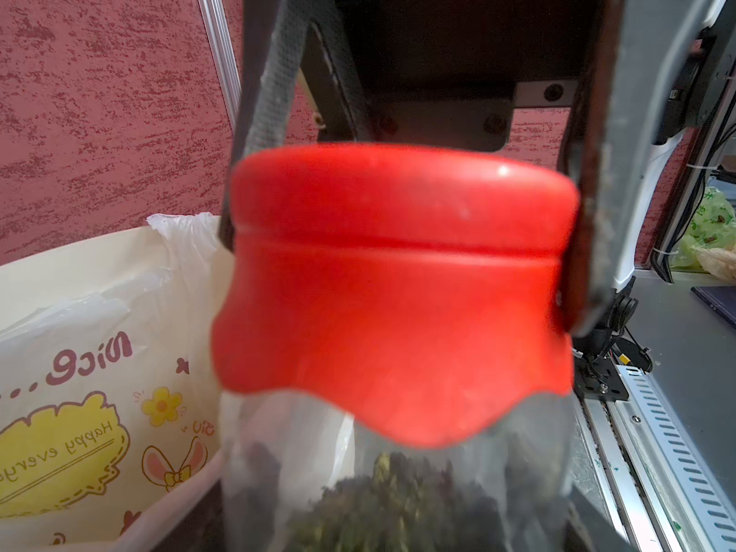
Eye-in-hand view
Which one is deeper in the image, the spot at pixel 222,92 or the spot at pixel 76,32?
spot at pixel 222,92
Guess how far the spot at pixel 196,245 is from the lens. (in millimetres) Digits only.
283
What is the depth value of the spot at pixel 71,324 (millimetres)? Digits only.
248
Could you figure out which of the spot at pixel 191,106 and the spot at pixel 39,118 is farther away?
spot at pixel 191,106
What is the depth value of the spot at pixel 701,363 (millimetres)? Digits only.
472
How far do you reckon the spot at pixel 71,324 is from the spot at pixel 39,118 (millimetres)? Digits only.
368
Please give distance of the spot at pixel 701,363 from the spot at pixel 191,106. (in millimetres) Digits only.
1049
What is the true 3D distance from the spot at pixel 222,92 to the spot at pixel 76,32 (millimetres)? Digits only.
303
